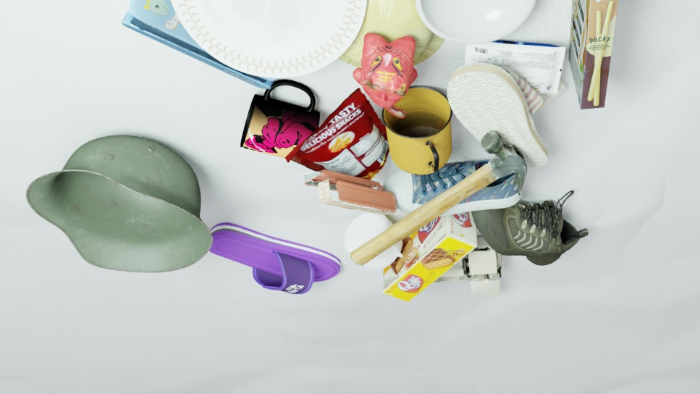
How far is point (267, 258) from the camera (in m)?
1.247
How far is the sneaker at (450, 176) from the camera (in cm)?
109.2
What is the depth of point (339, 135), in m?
0.940
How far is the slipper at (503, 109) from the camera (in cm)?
96.7
